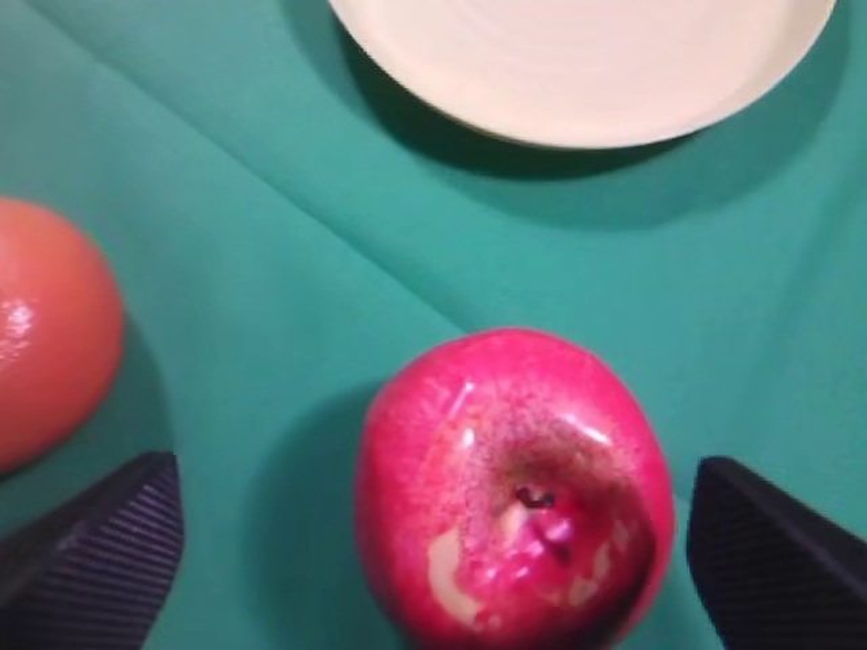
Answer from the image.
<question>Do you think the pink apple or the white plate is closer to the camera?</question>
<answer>the pink apple</answer>
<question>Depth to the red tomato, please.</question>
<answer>approx. 167 mm</answer>
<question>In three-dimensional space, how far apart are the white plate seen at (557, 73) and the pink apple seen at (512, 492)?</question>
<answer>approx. 151 mm</answer>
